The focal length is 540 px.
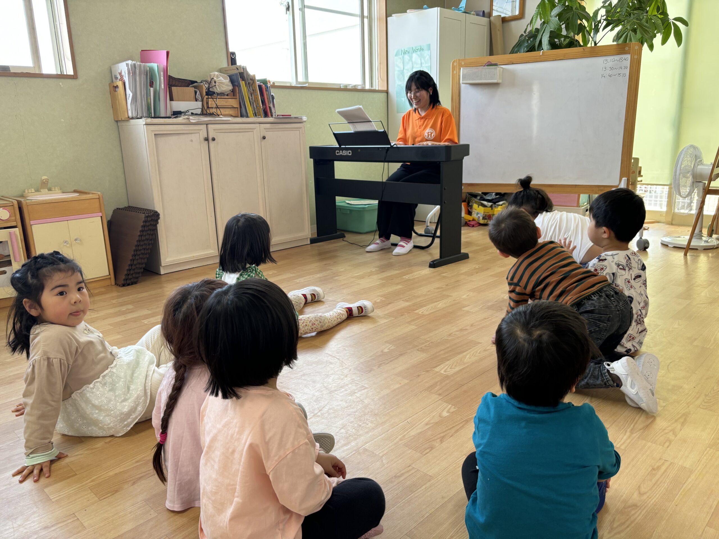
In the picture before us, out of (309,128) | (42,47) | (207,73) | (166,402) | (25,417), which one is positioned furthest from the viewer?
(309,128)

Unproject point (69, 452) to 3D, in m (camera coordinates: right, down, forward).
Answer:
(-0.84, 0.53, 1.55)

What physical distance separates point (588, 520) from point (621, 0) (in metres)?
4.13

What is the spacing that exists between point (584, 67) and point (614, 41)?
0.65m

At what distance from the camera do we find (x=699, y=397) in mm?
1737

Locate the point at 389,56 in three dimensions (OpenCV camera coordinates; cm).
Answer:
(28, -199, 502)

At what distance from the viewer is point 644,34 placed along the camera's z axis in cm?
389

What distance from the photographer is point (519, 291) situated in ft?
6.12

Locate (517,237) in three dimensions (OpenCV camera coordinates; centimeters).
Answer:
(54, -11, 183)

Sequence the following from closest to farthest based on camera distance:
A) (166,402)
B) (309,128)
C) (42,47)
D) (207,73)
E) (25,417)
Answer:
(166,402), (25,417), (42,47), (207,73), (309,128)

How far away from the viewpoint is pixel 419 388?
1.85 meters

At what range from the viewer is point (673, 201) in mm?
4789

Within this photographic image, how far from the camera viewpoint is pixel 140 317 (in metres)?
2.63

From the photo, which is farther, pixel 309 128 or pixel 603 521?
pixel 309 128

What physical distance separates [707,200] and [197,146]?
4.25 m

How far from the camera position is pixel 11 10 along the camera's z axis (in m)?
3.07

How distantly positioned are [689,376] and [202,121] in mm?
2951

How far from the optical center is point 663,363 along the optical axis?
1.99 meters

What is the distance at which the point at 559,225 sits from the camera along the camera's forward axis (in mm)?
2504

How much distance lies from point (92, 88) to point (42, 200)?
845mm

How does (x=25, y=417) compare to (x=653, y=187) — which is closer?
(x=25, y=417)

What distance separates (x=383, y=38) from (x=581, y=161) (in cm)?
231

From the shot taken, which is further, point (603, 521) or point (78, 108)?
point (78, 108)
